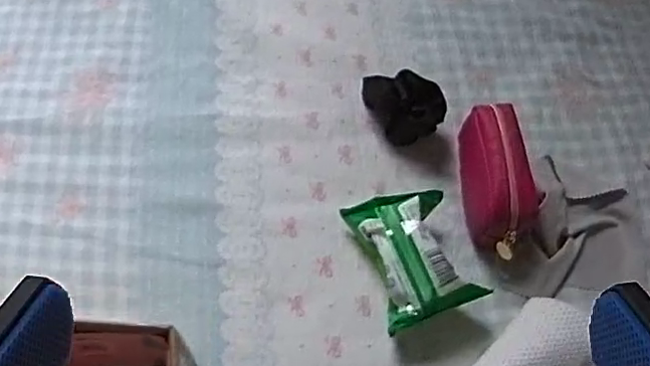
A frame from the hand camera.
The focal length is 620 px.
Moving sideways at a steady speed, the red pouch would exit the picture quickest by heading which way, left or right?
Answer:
right
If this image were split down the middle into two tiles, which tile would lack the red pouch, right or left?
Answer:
left
